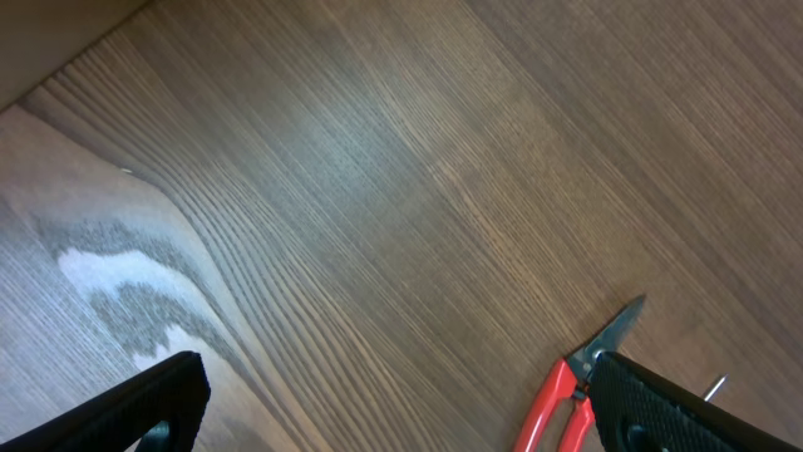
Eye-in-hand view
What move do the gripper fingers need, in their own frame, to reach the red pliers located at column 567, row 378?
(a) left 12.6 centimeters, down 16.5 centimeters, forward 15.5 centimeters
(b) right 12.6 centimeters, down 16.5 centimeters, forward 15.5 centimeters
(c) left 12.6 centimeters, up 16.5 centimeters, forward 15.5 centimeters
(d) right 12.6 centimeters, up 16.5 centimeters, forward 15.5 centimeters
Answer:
b
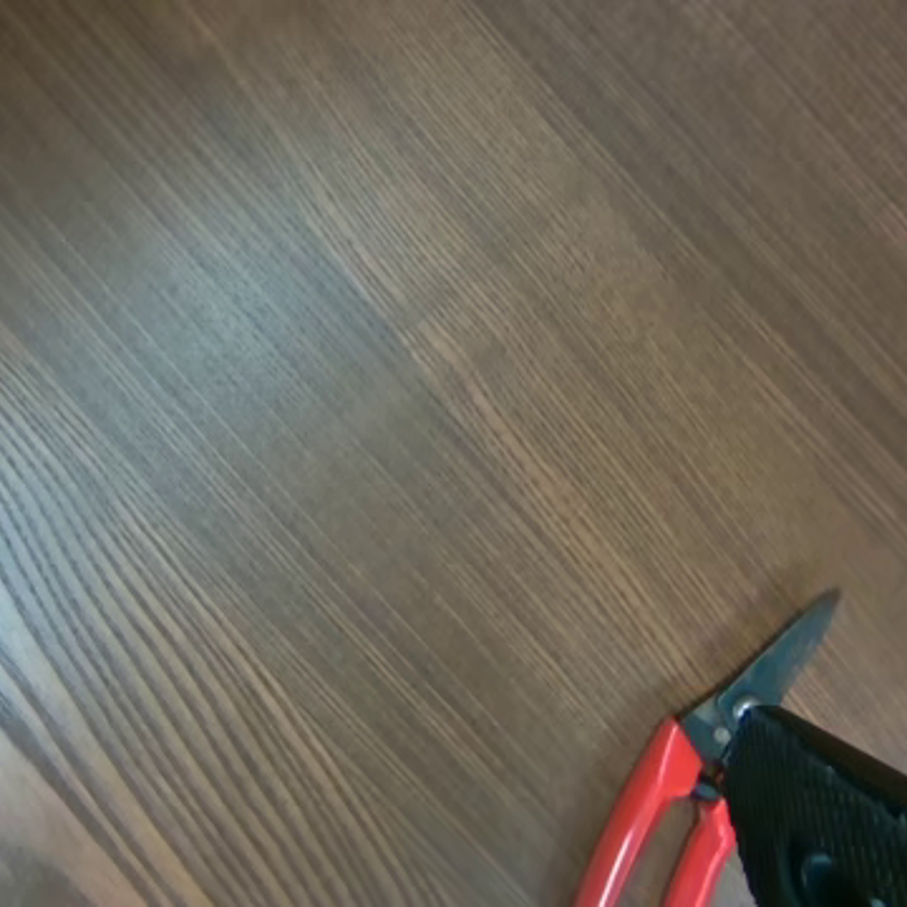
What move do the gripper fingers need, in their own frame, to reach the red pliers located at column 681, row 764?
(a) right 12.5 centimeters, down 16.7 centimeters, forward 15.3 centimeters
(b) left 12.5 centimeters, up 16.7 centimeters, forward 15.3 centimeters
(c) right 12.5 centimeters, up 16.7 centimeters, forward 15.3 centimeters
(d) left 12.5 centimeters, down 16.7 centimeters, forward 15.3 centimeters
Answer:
a
